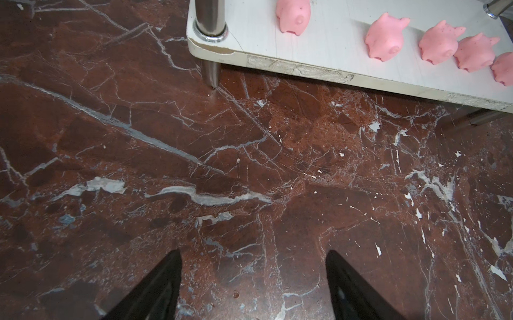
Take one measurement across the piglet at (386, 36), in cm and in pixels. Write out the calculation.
Real span ≈ 3.6 cm
Edge pixels: (368, 32), (403, 41)
Apparent span = √((403 − 368)² + (41 − 32)²) = 36 px
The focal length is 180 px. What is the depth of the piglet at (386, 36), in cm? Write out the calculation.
Distance = focal length × real span ÷ apparent span = 180 × 3.6 ÷ 36 = 18.0 cm
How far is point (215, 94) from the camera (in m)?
0.221
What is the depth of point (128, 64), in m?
0.206
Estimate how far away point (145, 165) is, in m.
0.181
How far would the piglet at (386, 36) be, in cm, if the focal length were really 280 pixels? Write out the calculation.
Distance = focal length × real span ÷ apparent span = 280 × 3.6 ÷ 36 = 28.0 cm
